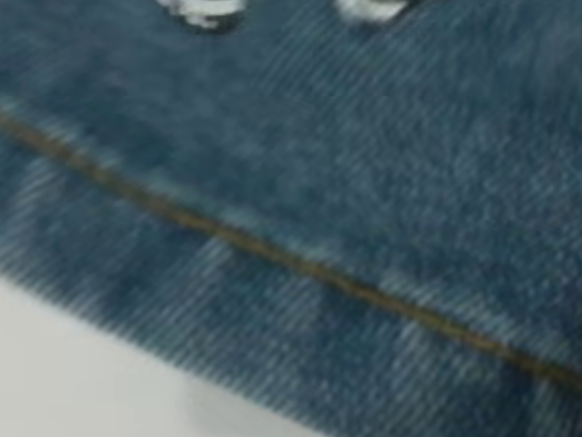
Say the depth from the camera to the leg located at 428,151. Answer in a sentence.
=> The range from the camera to the leg located at 428,151 is 12.8 cm.
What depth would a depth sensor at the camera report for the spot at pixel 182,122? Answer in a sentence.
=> The spot at pixel 182,122 appears at a camera distance of 13.0 cm.
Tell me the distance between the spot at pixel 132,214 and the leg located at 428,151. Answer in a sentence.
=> In the real scene, the spot at pixel 132,214 and the leg located at 428,151 are separated by 3.3 cm, point to point.
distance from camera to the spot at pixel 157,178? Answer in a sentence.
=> The camera is separated from the spot at pixel 157,178 by 13.0 cm.
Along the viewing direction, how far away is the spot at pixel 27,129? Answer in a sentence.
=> The depth of the spot at pixel 27,129 is 12.9 cm.
